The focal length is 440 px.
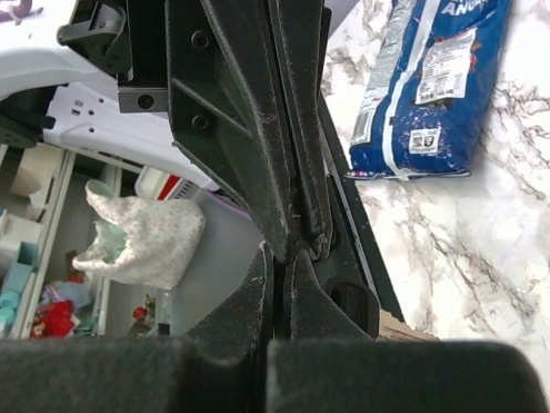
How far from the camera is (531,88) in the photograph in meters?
0.38

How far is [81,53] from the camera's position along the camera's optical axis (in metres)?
0.28

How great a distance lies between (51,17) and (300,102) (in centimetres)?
25.2

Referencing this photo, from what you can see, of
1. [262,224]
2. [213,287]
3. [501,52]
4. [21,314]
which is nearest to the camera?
[262,224]

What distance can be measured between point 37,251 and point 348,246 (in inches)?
83.55

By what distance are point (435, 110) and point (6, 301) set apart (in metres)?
2.21

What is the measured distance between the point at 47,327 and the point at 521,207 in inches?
83.34

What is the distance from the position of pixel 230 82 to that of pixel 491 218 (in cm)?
32.3

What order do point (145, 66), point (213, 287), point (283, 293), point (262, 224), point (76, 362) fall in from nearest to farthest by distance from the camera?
1. point (76, 362)
2. point (283, 293)
3. point (262, 224)
4. point (145, 66)
5. point (213, 287)

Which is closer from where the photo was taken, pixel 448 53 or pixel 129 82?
pixel 129 82

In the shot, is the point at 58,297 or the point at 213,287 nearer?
the point at 213,287

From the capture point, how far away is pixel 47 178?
254.1 cm

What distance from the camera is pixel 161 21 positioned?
0.527 ft

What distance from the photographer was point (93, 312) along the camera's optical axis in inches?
84.73

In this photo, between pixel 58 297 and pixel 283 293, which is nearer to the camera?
pixel 283 293

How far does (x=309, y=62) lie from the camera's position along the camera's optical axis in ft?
0.40

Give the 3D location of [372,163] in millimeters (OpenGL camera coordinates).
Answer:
(109, 48, -478)

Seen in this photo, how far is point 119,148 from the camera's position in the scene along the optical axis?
0.76m

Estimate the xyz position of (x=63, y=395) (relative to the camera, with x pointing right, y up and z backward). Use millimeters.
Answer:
(-15, -14, -33)

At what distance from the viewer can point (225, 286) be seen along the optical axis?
0.76 m

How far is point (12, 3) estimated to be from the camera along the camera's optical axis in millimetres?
321

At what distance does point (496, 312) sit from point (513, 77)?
8.72 inches

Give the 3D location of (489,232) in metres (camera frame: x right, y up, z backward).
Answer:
(0.192, -0.023, -0.379)
